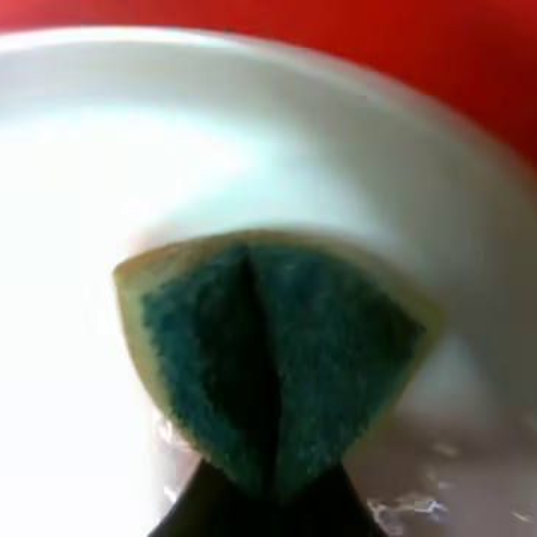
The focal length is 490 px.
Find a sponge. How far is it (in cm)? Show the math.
Position in the image: (282, 330)
Opposite edges: (176, 424), (338, 240)
Span in the image = sqrt((338 - 176)^2 + (424 - 240)^2) = 245 px
Real span: about 4.1 cm
Depth = focal length * real span / span in the image = 490 * 4.1 / 245 = 8.2 cm
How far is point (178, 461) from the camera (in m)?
0.094
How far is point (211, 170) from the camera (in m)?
0.083
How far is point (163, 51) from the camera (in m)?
0.078
